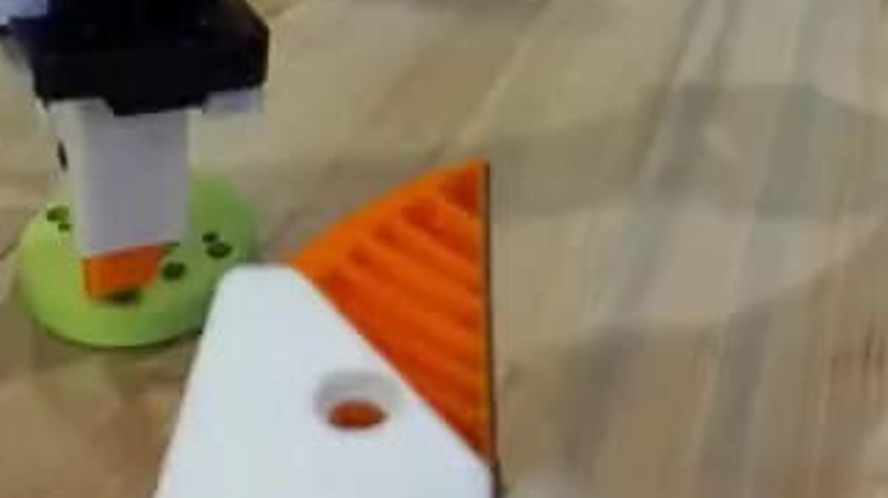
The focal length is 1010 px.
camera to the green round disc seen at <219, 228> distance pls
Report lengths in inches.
15.7
